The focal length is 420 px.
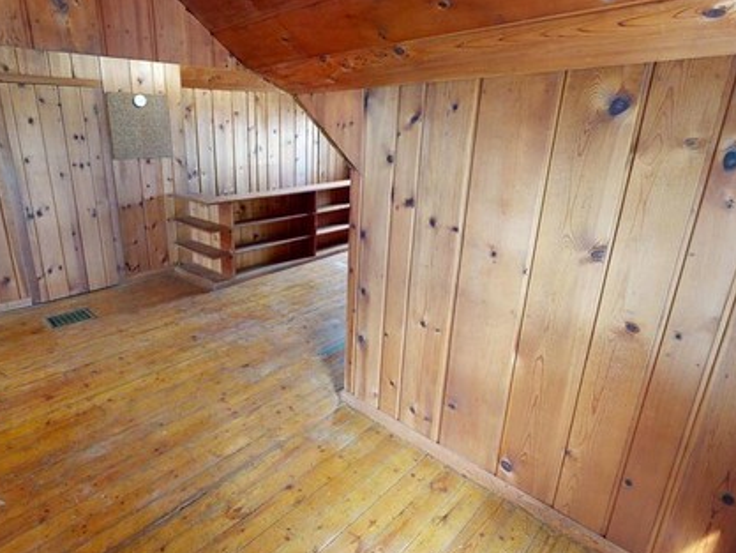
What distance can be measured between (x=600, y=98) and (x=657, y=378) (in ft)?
2.65

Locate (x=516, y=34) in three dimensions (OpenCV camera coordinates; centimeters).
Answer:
(35, -61, 112)

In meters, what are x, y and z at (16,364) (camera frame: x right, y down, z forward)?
(-2.13, 0.54, 2.25)

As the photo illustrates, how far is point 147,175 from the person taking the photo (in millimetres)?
3553

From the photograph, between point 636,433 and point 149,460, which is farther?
point 149,460

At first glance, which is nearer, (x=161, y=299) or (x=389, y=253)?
(x=389, y=253)

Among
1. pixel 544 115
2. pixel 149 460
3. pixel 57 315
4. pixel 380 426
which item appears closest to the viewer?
pixel 544 115

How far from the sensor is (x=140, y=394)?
2115 mm

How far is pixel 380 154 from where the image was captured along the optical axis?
174 cm

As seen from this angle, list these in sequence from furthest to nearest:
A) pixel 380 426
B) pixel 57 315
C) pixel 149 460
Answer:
pixel 57 315 → pixel 380 426 → pixel 149 460

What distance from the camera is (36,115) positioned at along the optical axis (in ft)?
8.97

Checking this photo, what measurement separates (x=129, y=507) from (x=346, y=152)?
5.40 feet

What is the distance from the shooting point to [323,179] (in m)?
5.60

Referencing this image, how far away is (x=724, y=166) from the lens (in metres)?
1.18

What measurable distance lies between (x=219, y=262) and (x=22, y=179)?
5.48 feet

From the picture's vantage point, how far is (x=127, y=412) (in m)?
1.98

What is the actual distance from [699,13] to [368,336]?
1.53 meters

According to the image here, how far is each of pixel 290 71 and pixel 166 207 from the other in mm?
2691

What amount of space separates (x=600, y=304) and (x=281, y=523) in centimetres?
129

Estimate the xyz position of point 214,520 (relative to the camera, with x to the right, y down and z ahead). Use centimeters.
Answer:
(-57, 89, 150)

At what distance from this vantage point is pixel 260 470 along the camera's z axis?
5.73 ft

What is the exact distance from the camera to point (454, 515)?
1.69 m

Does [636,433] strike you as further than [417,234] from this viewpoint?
No
